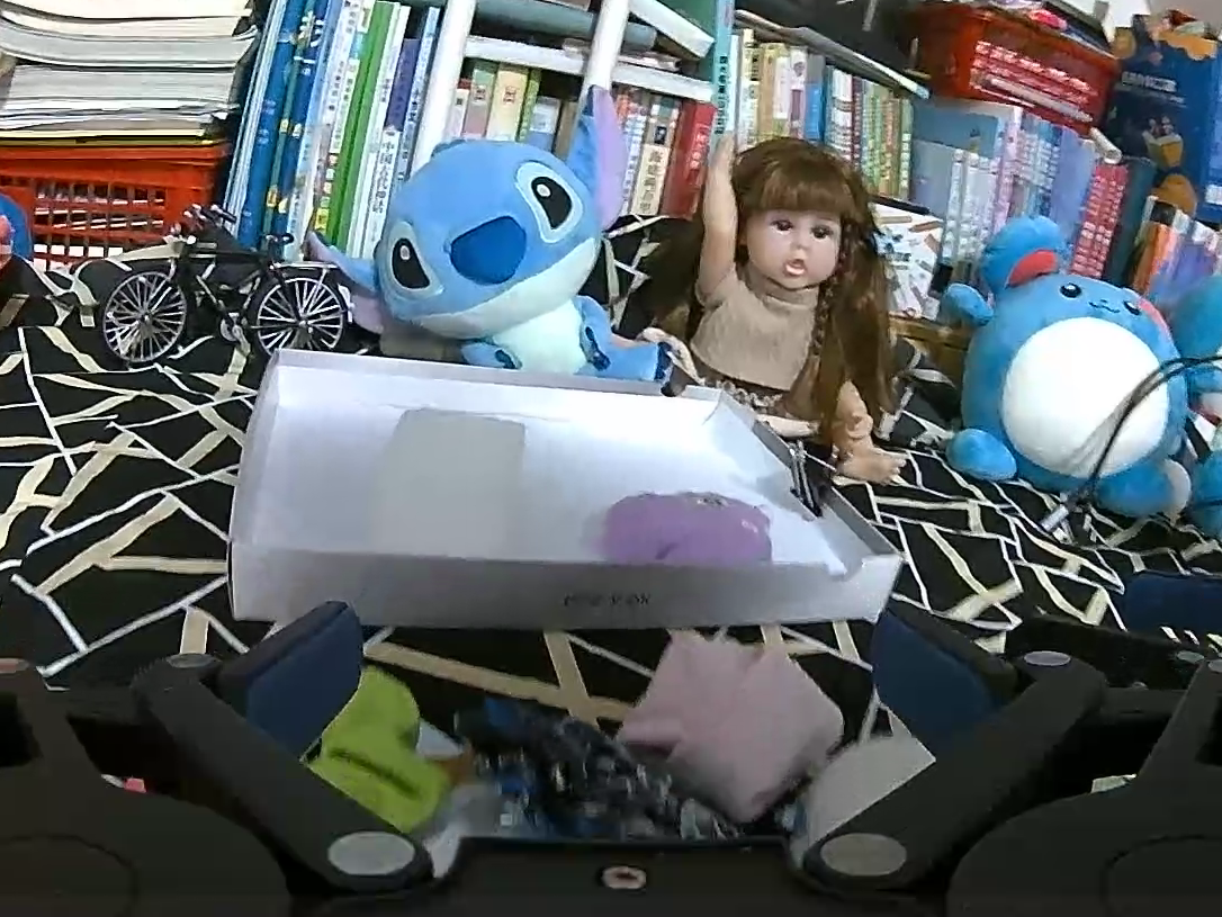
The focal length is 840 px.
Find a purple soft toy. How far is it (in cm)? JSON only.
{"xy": [683, 526], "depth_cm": 37.9}
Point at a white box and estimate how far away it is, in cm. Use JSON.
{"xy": [357, 571], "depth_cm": 30.0}
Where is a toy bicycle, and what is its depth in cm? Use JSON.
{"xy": [221, 299], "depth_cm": 52.1}
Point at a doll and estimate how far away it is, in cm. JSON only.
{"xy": [793, 295], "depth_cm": 59.4}
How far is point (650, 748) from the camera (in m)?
0.243
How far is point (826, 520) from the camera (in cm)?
45.1
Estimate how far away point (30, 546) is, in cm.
28.9
